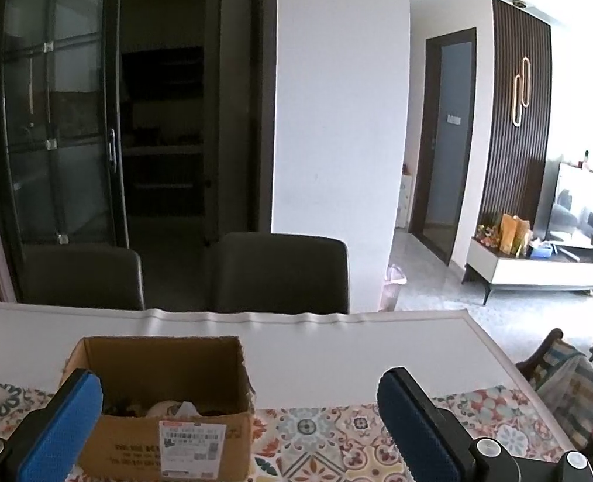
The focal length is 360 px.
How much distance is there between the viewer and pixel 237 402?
0.528 meters

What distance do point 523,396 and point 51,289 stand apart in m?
1.160

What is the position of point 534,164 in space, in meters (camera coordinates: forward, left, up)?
(2.525, -2.042, 0.674)

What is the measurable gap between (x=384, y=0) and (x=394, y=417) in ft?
5.656

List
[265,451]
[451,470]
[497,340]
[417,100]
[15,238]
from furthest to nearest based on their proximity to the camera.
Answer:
[417,100] > [497,340] > [15,238] > [265,451] > [451,470]

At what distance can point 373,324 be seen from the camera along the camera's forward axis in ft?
2.676

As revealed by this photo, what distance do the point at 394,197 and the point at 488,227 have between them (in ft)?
4.740

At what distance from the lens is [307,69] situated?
55.48 inches

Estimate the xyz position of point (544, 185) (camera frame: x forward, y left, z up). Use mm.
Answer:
(2576, -2177, 517)

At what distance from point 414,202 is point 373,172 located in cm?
245.0

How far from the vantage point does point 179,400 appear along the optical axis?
1.658 ft

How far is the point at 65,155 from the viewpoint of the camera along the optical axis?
147.3 cm

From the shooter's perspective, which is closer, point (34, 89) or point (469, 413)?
point (469, 413)

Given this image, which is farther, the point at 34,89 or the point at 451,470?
the point at 34,89

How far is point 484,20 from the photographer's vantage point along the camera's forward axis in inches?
86.92

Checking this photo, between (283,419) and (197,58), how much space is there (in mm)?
3275

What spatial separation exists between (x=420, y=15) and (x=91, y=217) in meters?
3.735

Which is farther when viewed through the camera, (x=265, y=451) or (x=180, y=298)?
(x=180, y=298)

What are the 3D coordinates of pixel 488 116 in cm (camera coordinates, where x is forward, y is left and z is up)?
(242.4, -152.5, 98.5)

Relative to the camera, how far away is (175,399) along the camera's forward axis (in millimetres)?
504

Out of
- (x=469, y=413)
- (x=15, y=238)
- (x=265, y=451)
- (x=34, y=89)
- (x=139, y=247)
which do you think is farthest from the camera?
(x=139, y=247)

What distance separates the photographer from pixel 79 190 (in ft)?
5.080

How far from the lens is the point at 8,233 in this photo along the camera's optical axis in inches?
60.01
